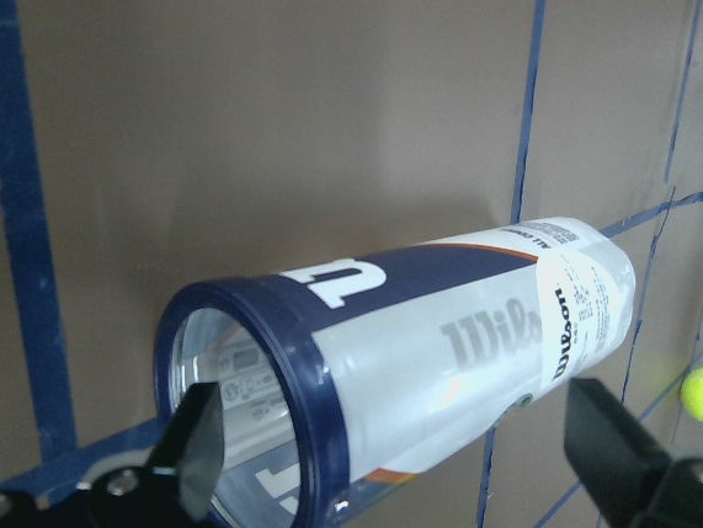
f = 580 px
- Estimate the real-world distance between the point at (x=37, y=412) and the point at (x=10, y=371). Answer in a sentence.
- The distance of the point at (x=37, y=412) from the point at (x=10, y=371) is about 1.5 centimetres.
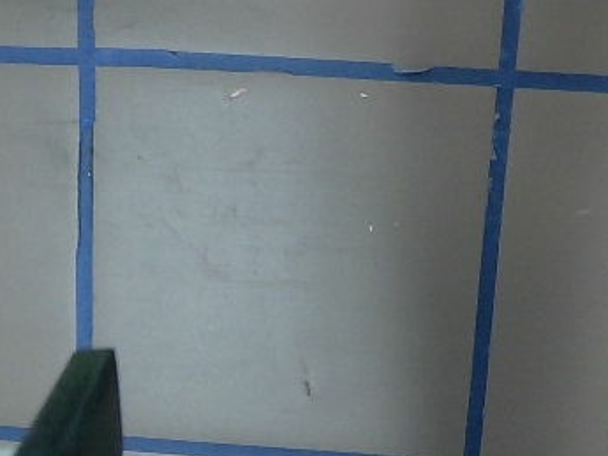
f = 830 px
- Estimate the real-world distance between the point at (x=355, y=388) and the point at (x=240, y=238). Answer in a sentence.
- The distance of the point at (x=355, y=388) from the point at (x=240, y=238) is about 11.5 centimetres.
